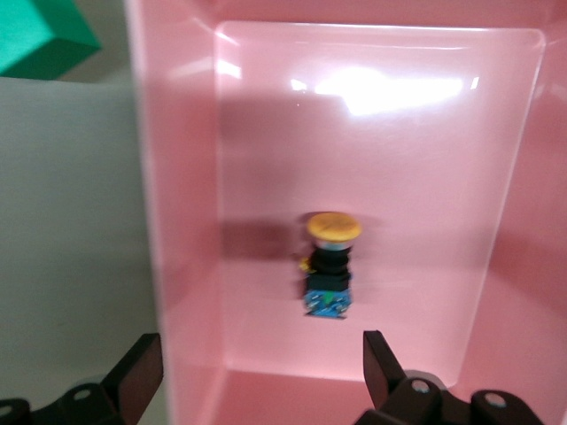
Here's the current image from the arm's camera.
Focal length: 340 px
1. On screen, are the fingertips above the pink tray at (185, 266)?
No.
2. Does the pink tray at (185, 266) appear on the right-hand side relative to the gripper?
No
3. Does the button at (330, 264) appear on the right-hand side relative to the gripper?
Yes
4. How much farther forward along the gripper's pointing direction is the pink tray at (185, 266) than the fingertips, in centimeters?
Roughly 6.6 centimeters ahead of the tips.
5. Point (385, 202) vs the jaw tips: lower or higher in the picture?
Point (385, 202) is higher in the picture.
